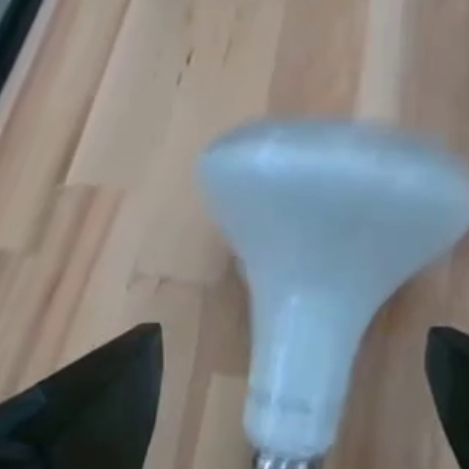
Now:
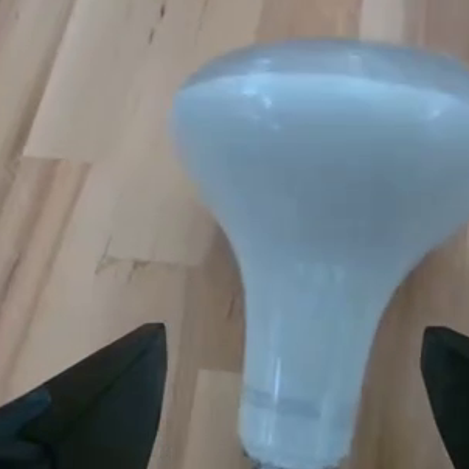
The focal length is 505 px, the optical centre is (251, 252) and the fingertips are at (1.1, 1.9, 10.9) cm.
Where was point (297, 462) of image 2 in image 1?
[291, 449]
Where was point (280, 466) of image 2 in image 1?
[276, 453]
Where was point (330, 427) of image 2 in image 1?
[318, 421]
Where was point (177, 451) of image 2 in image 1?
[191, 442]
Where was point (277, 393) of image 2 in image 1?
[275, 393]
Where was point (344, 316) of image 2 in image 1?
[332, 332]
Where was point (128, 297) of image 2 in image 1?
[153, 309]
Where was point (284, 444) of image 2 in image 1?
[281, 434]
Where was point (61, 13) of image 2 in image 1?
[101, 55]
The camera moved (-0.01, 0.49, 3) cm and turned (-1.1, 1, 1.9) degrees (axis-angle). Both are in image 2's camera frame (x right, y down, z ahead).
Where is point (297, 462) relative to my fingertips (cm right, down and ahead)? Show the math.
Same point in image 1: (291, 449)
Lens distortion: small
Corrected for the turn = (291, 449) rotated by (1.1, -1, -1.9) degrees = (288, 436)
Disparity in y = 436 - 462 = -26 px
Pixels from centre = 436 - 252 = 184 px
Depth = (focal length * move down - pixels from centre * move ahead) / disparity = (505 * 0.49 - 184 * 3) / (-26) = (247.45 - 552) / (-26) = -304.55 / (-26) = 11.7 cm
Right of the camera = (x - centre x) * depth / focal length = (297 - 251) * 11.7 / 505 = 1.1 cm
Down from the camera = (y - centre y) * depth / focal length = (462 - 252) * 11.7 / 505 = 4.9 cm
From the fingertips = (right, down, depth) - fingertips = (1.1, 4.9, 11.7) - (1.1, 1.9, 10.9) = (0.0, 3.0, 0.8) cm
Between the fingers? no
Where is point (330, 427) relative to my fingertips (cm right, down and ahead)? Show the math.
Same point in image 1: (318, 421)
Lens distortion: small
Corrected for the turn = (318, 421) rotated by (1.1, -1, -1.9) degrees = (314, 408)
Disparity in y = 408 - 427 = -19 px
Pixels from centre = 408 - 252 = 156 px
Depth = (focal length * move down - pixels from centre * move ahead) / disparity = (505 * 0.49 - 156 * 3) / (-19) = (247.45 - 468) / (-19) = -220.55 / (-19) = 11.6 cm
Right of the camera = (x - centre x) * depth / focal length = (330 - 251) * 11.6 / 505 = 1.8 cm
Down from the camera = (y - centre y) * depth / focal length = (427 - 252) * 11.6 / 505 = 4.0 cm
From the fingertips = (right, down, depth) - fingertips = (1.8, 4.0, 11.6) - (1.1, 1.9, 10.9) = (0.7, 2.1, 0.7) cm
Between the fingers? no
